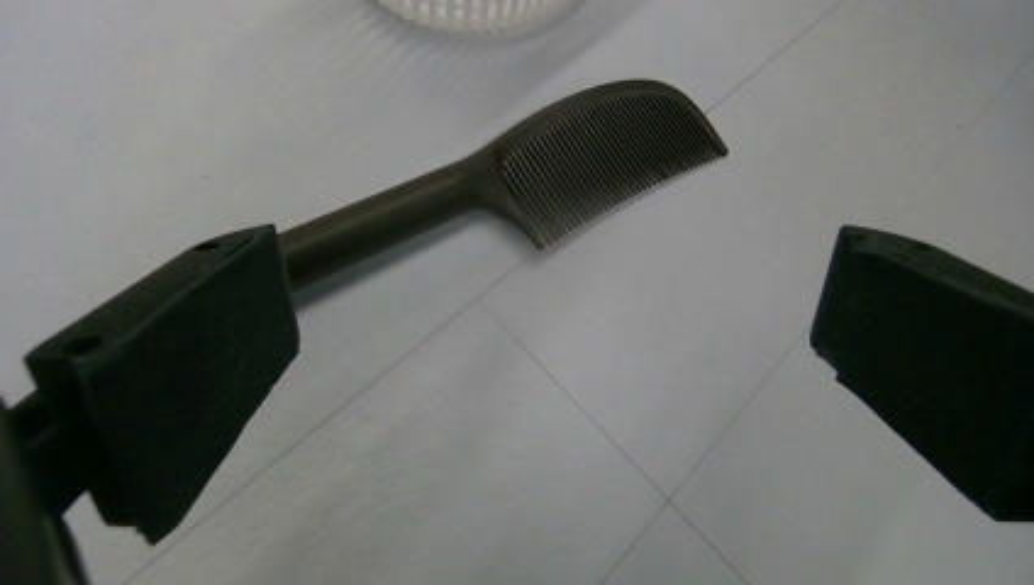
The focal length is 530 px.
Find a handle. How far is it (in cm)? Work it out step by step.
Pixel: (379, 223)
Edge pixels: (370, 197), (390, 244)
Apparent size = sqrt((390 - 370)^2 + (244 - 197)^2) = 51 px
Actual size ≈ 1.7 cm
Distance from the camera = focal length * actual size / apparent size = 530 * 1.7 / 51 = 17.7 cm
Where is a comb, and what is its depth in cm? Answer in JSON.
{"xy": [625, 135], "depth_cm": 21.8}
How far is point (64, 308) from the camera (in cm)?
16.5
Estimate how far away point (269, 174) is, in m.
0.193
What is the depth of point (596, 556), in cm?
16.1
